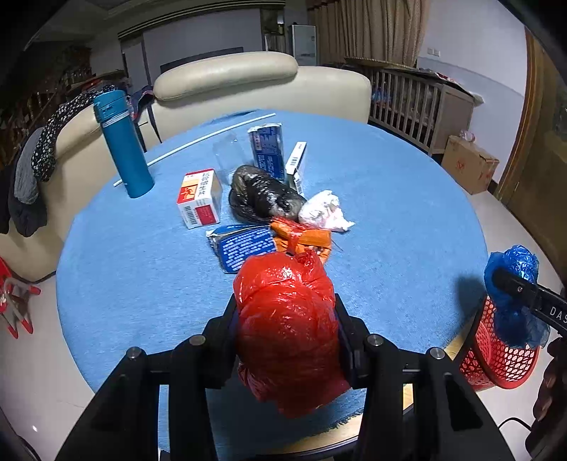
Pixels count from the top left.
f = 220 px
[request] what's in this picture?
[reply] a robot with black grippers is at a blue-topped table, holding a crumpled red plastic bag, with boxes, bags, a bottle and other items on the table and a red basket off to the right.
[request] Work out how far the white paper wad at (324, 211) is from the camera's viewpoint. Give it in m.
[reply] 0.248 m.
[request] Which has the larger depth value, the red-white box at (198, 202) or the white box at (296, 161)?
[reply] The white box.
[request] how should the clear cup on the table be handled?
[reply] grip it gently around the sides so it doesn't get crushed or tip over.
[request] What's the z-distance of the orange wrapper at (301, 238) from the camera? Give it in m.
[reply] 0.230 m.
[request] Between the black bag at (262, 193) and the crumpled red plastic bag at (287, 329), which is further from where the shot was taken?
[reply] The black bag.
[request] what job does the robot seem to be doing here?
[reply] clearing stuff off the table
